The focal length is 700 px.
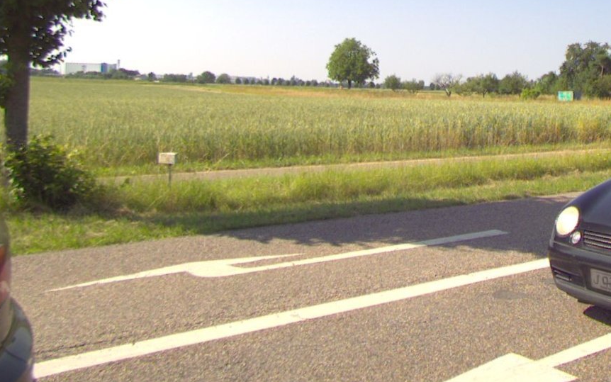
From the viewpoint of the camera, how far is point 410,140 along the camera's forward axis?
65.1 feet

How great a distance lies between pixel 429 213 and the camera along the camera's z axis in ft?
30.6

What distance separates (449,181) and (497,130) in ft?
30.2

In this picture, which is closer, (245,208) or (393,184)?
(245,208)

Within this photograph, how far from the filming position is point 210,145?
16.9 m

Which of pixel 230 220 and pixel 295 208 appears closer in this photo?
pixel 230 220

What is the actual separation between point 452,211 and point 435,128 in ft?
36.7

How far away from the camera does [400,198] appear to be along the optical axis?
426 inches

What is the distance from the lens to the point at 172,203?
34.4ft

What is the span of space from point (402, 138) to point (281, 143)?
3881mm

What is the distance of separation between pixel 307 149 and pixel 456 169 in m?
5.17

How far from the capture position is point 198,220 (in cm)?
888

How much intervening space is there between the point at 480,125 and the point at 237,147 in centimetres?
824

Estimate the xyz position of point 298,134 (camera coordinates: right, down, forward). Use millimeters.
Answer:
(-140, -1377, 18081)

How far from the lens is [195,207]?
10.7 metres

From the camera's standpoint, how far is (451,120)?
21.2 metres

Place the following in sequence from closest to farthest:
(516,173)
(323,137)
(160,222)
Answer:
(160,222) < (516,173) < (323,137)

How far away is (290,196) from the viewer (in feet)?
37.9

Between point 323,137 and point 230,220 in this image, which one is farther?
point 323,137

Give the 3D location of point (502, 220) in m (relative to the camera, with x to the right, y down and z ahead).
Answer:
(2.52, 0.38, 8.84)

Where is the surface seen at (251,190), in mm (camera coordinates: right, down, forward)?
(-793, -19, 11339)

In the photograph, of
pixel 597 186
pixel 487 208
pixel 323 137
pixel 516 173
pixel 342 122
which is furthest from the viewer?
pixel 342 122

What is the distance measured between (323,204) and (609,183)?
551 centimetres
